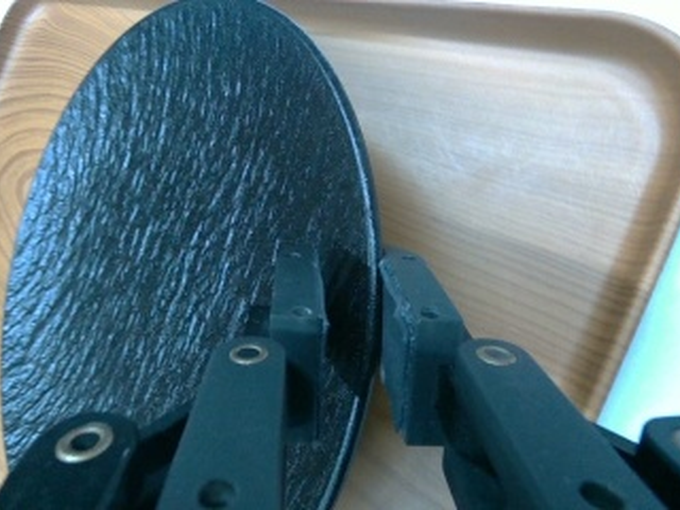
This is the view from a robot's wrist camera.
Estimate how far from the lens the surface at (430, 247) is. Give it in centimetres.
14.3 cm
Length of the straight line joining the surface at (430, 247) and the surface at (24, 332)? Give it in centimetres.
16.8 cm
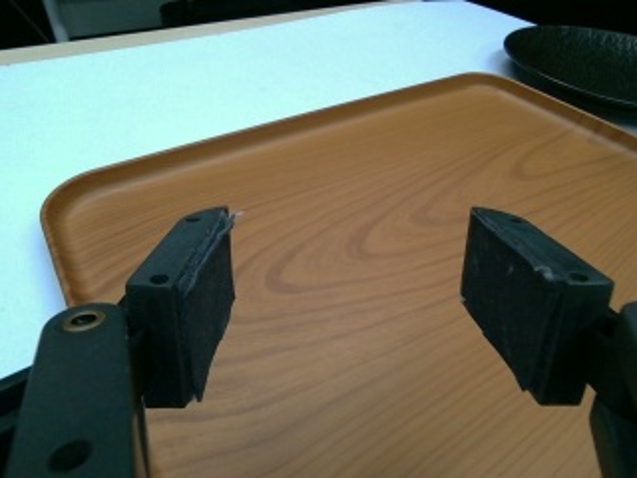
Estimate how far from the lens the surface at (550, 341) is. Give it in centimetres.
7.8 cm
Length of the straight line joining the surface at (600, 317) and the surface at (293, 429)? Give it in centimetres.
11.8 cm
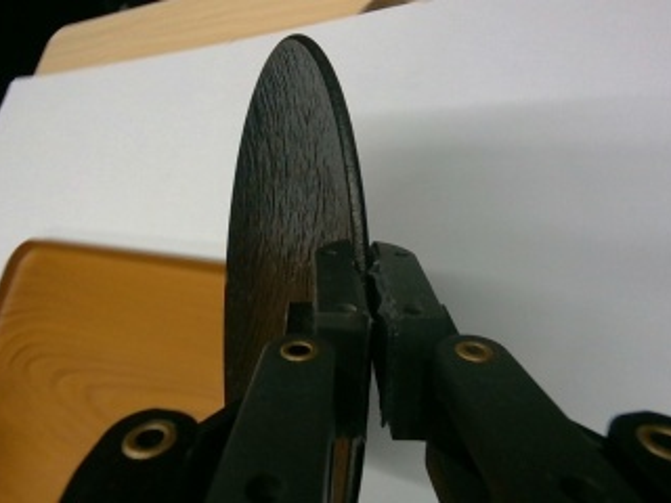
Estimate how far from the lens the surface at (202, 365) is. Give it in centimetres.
33.1 cm
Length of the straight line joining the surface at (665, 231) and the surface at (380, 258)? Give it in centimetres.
21.0 cm
